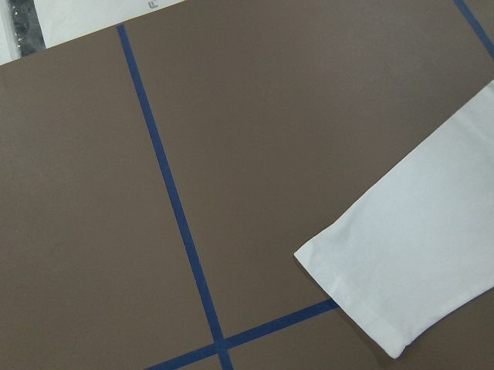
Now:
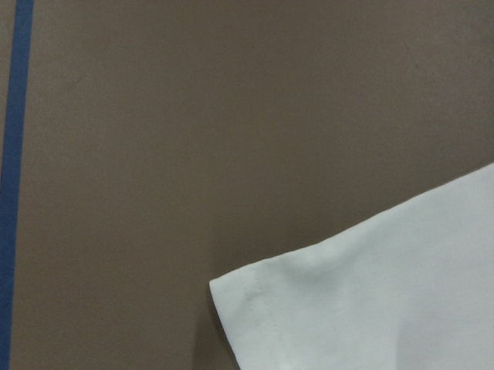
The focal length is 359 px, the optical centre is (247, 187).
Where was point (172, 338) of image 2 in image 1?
[286, 283]
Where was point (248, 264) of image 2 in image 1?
[307, 241]
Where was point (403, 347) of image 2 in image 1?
[382, 254]
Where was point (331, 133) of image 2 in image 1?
[323, 174]
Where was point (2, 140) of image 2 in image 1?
[175, 222]
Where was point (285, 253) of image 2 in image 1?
[321, 231]
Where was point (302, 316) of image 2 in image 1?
[338, 255]
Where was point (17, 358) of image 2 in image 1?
[221, 315]
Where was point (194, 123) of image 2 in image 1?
[261, 188]
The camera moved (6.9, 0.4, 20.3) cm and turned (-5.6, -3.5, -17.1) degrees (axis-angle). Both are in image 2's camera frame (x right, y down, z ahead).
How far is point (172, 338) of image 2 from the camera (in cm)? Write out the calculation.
Match in image 1: (286, 283)
Lens distortion: small
Without the rotation = (286, 283) rotated by (5.6, 3.5, 17.1) degrees = (282, 257)
Disparity in x = 282 − 172 = 110 px
Pixels from centre = 282 − 247 = 35 px
Depth = (focal length × move right − pixels from centre × move ahead) ÷ disparity = (359 × 6.9 − 35 × 20.3) ÷ 110 = (2477.1 − 710.5) ÷ 110 = 1766.6 ÷ 110 = 16.1 cm
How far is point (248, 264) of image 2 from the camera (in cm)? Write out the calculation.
Match in image 1: (307, 241)
Lens distortion: small
Without the rotation = (307, 241) rotated by (5.6, 3.5, 17.1) degrees = (315, 225)
Disparity in x = 315 − 248 = 67 px
Pixels from centre = 315 − 247 = 68 px
Depth = (focal length × move right − pixels from centre × move ahead) ÷ disparity = (359 × 6.9 − 68 × 20.3) ÷ 67 = (2477.1 − 1380.4) ÷ 67 = 1096.7 ÷ 67 = 16.4 cm
